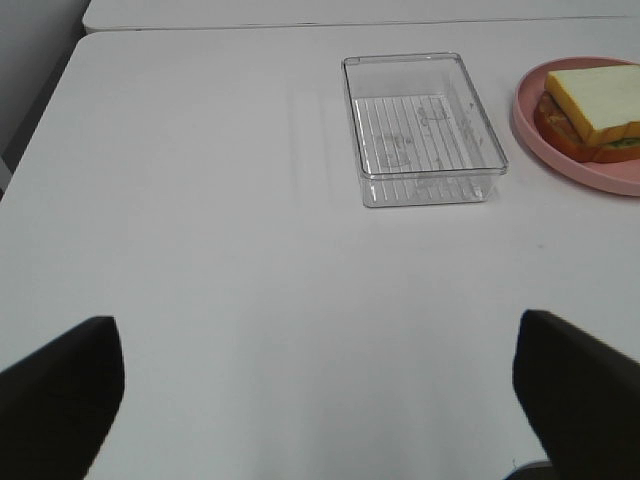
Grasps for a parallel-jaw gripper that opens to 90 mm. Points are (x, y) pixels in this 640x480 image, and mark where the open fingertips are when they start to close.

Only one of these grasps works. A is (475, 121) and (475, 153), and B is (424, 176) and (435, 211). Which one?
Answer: B

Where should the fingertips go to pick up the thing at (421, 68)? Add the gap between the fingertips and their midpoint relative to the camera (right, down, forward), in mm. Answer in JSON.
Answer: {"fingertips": [[451, 137], [500, 136]], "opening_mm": 51, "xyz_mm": [164, -84, 516]}

